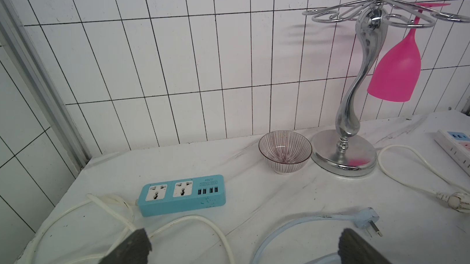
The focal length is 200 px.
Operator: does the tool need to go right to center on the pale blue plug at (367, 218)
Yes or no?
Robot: yes
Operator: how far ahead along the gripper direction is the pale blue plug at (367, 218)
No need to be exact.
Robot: ~17 cm
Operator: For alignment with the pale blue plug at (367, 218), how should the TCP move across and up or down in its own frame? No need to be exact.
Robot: 22 cm to the right; 19 cm down
